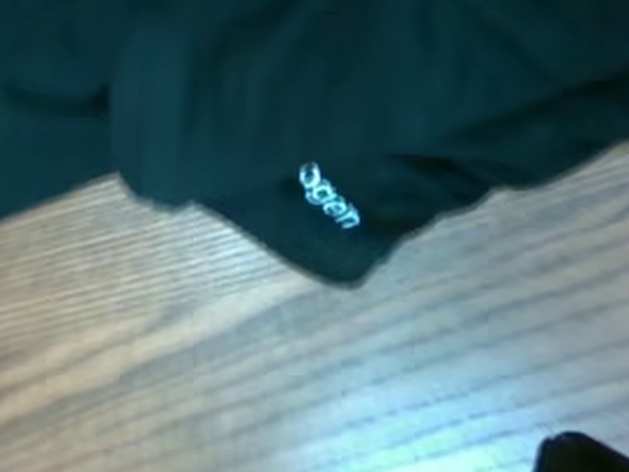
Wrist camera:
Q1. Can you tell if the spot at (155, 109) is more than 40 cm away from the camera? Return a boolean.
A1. False

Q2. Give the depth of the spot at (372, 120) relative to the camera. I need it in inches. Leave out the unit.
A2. 8

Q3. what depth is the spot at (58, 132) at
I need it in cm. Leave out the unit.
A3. 25

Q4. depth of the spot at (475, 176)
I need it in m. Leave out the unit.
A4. 0.24

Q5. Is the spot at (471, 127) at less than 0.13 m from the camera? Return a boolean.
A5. False

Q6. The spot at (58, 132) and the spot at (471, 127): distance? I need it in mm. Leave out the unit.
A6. 137

